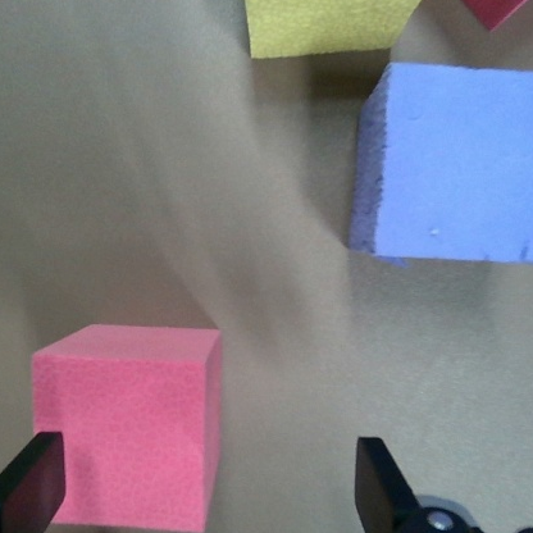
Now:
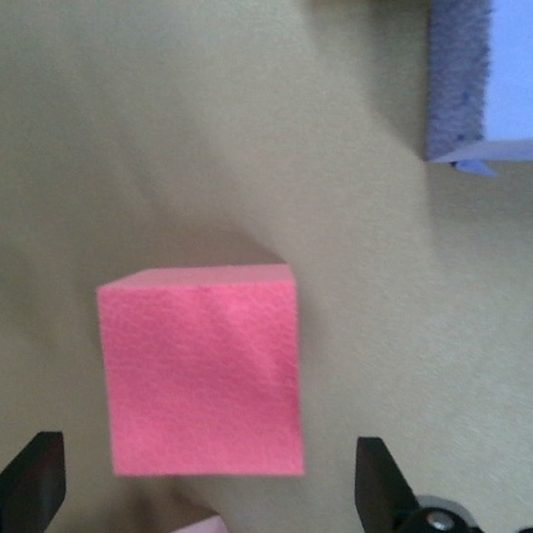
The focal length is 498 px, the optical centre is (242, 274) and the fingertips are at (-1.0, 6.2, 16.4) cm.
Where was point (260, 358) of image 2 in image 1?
[171, 427]
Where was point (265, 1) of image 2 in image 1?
[216, 96]
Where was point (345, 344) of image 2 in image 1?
[267, 406]
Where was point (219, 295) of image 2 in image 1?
[138, 369]
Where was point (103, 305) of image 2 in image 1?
[35, 369]
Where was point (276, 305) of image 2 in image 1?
[188, 382]
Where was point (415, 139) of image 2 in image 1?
[341, 227]
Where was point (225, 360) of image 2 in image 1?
[140, 426]
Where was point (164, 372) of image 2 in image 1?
[86, 433]
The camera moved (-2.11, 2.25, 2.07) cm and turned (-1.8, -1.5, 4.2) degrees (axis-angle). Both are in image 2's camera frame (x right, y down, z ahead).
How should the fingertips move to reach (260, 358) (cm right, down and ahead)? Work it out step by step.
In image 1: (171, 427)
Lens distortion: small
Corrected for the turn = (171, 427) rotated by (1.8, 1.5, -4.2) degrees = (196, 414)
Parallax in x = 196 - 260 = -64 px
Pixels from centre = 196 - 242 = -46 px
Depth = (focal length * move right - pixels from centre * move ahead) / parallax = (498 * (-2.11) - (-46) * 2.07) / (-64) = (-1050.78 - (-95.22)) / (-64) = -955.56 / (-64) = 14.9 cm
Right of the camera = (x - centre x) * depth / focal length = (260 - 242) * 14.9 / 498 = 0.5 cm
Down from the camera = (y - centre y) * depth / focal length = (358 - 274) * 14.9 / 498 = 2.5 cm
Offset = (right, down, depth) - fingertips = (0.5, 2.5, 14.9) - (-1.0, 6.2, 16.4) = (1.5, -3.7, -1.5) cm
Between the fingers? no
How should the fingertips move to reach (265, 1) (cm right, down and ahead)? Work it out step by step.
In image 1: (216, 96)
Lens distortion: small
Corrected for the turn = (216, 96) rotated by (1.8, 1.5, -4.2) degrees = (215, 80)
Parallax in y = 80 - 1 = 79 px
Pixels from centre = 80 - 274 = -194 px
Depth = (focal length * move down - pixels from centre * move ahead) / parallax = (498 * 2.25 - (-194) * 2.07) / 79 = (1120.5 - (-401.58)) / 79 = 1522.08 / 79 = 19.3 cm
Right of the camera = (x - centre x) * depth / focal length = (265 - 242) * 19.3 / 498 = 0.9 cm
Down from the camera = (y - centre y) * depth / focal length = (1 - 274) * 19.3 / 498 = -10.6 cm
Offset = (right, down, depth) - fingertips = (0.9, -10.6, 19.3) - (-1.0, 6.2, 16.4) = (1.9, -16.8, 2.9) cm
Between the fingers? no
